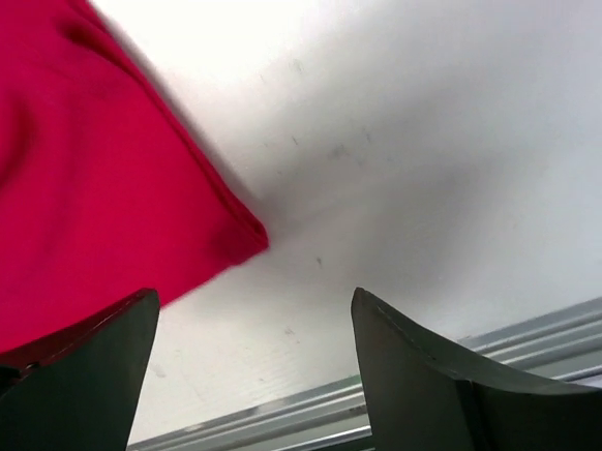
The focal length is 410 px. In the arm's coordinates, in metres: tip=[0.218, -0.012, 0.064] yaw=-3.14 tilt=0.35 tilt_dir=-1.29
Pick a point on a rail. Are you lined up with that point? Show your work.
Rail: pixel (354, 414)
Going straight down, the gripper lands at: (270, 230)
Error right in the image ≈ 0.056 m
Error up in the image ≈ -0.136 m
Image right, in the arm's axes = (cos(yaw), sin(yaw)) = (cos(-3.14), sin(-3.14)) = (-1.000, -0.002)
Image up, in the arm's axes = (-sin(yaw), cos(yaw)) = (0.002, -1.000)
Move = error right × image right + error up × image up = 0.056 × (-1.000, -0.002) + (-0.136) × (0.002, -1.000) = (-0.056, 0.136) m
Goal = tip + move = (0.218, -0.012) + (-0.056, 0.136) = (0.162, 0.124) m
Length of the move = √((-0.056)² + 0.136²) = 0.147 m
Lined up (within 0.02 m)? 0.147 ≥ 0.02, so no
